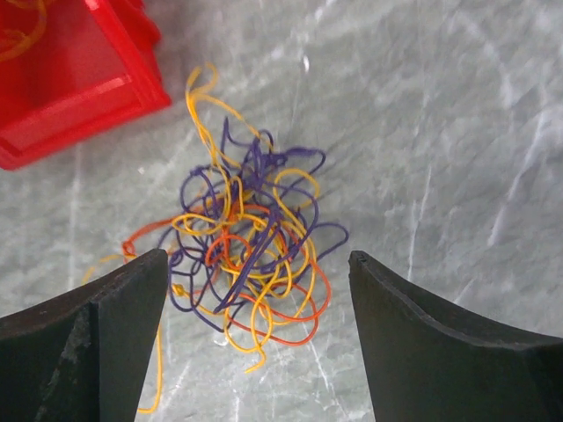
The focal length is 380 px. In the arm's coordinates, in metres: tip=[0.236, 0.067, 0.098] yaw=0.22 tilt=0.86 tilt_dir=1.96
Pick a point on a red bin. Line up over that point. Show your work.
Red bin: pixel (8, 119)
Going straight down, the gripper lands at: (290, 235)
Error right in the image ≈ -0.179 m
Error up in the image ≈ 0.074 m
Image right, in the arm's axes = (cos(yaw), sin(yaw)) = (cos(0.22), sin(0.22)) = (0.976, 0.218)
Image up, in the arm's axes = (-sin(yaw), cos(yaw)) = (-0.218, 0.976)
Move = error right · image right + error up · image up = -0.179 · (0.976, 0.218) + 0.074 · (-0.218, 0.976) = (-0.191, 0.033) m
New position = tip + move = (0.236, 0.067) + (-0.191, 0.033) = (0.045, 0.100) m
Length of the move = √((-0.191)² + 0.033²) = 0.194 m
Lined up before moving (within 0.02 m)? 0.194 ≥ 0.02, so no
